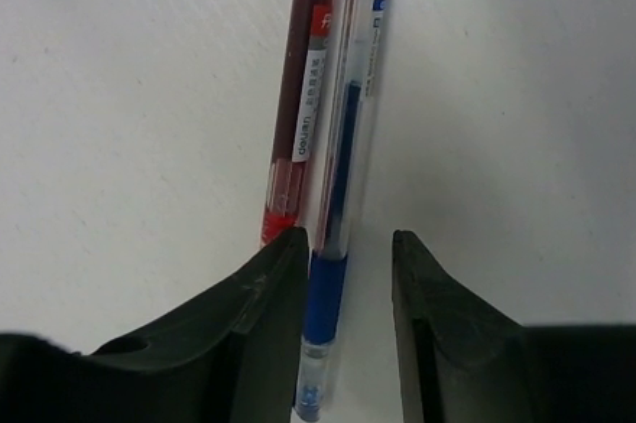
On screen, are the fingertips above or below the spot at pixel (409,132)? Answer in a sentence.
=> The fingertips appear below the spot at pixel (409,132) in the camera image.
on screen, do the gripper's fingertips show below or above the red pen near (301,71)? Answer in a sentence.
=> In the photo, the gripper's fingertips are below the red pen near (301,71).
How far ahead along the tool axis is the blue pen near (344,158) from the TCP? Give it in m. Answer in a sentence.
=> In the pointing direction, the distance still to close between the jaws and the blue pen near (344,158) is 0.016 m.
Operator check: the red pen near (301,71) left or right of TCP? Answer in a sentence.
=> With respect to the fingers, the red pen near (301,71) is located on the left.
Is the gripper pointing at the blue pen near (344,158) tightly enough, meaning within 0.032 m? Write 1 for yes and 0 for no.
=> 1
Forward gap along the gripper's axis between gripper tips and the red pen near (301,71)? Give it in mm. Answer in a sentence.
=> Along the tool axis, the red pen near (301,71) sits beyond the tool tip by 24 mm.
